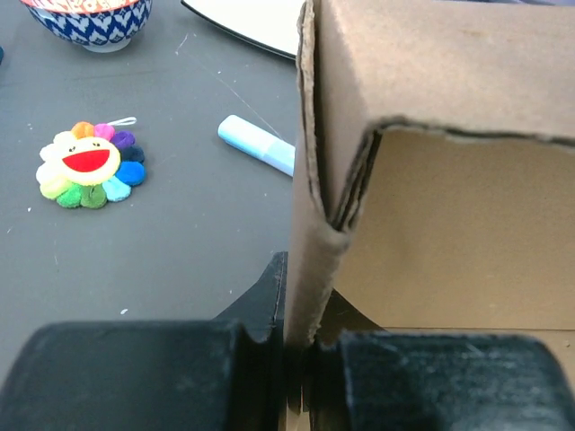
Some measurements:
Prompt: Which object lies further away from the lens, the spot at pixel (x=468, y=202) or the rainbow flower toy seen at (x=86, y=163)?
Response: rainbow flower toy seen at (x=86, y=163)

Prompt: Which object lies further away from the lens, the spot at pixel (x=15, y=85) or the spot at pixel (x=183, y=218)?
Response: spot at pixel (x=15, y=85)

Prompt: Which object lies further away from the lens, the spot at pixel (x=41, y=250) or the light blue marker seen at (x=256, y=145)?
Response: light blue marker seen at (x=256, y=145)

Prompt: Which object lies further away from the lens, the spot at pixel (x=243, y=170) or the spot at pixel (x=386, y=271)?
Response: spot at pixel (x=243, y=170)

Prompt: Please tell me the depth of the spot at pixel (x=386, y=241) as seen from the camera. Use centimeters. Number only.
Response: 16.1

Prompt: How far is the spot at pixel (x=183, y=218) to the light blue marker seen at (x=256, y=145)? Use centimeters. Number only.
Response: 8.0

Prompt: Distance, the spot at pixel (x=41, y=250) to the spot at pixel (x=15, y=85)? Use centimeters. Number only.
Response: 18.2

